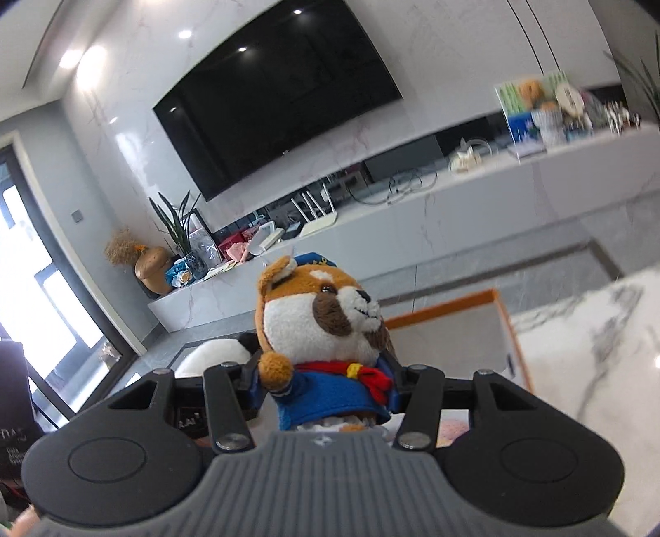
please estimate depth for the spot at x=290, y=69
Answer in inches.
approximately 45.5in

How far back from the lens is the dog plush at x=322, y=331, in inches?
approximately 4.5in

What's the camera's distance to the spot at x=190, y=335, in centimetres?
approximately 203.0cm

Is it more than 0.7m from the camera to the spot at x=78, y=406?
yep

